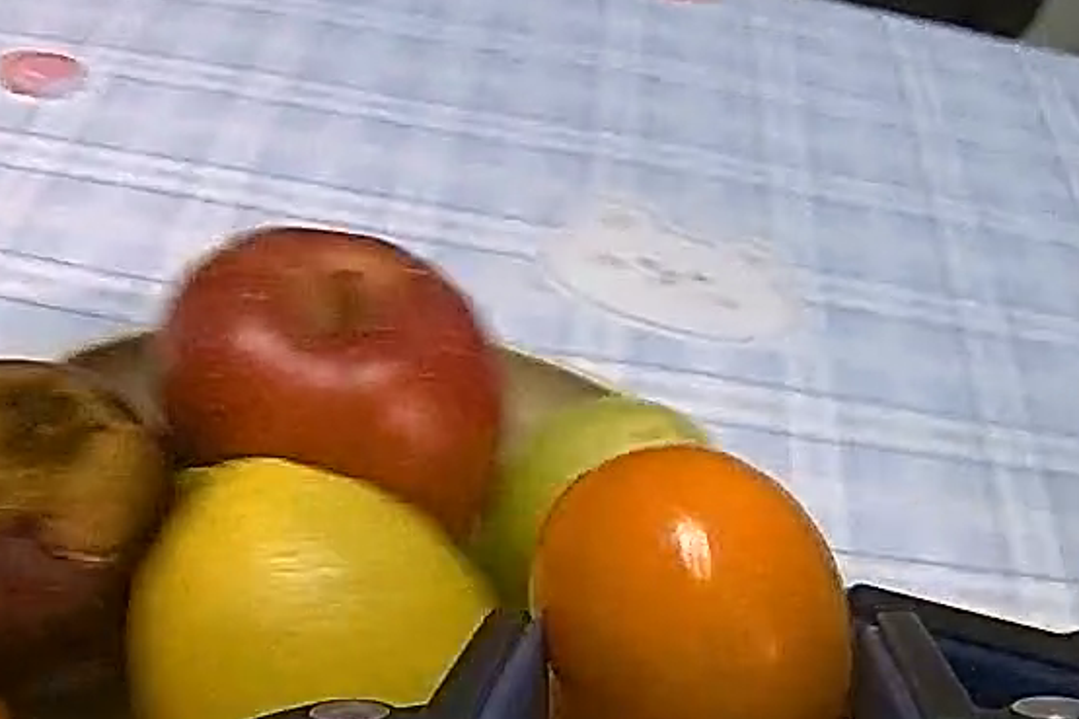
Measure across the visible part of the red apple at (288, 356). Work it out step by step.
Real size ≈ 6.3 cm
Edge pixels: (162, 320), (506, 420)
Size in the image = √((506 - 162)² + (420 - 320)²) = 358 px
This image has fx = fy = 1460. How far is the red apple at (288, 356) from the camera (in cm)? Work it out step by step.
Depth = focal length · real size / size in the image = 1460 · 6.3 / 358 = 25.7 cm
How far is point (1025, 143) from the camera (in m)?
0.474
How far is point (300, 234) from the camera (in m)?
0.258
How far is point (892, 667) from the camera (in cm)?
13.3
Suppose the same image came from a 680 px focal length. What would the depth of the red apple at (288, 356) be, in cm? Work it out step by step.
Depth = focal length · real size / size in the image = 680 · 6.3 / 358 = 12.0 cm
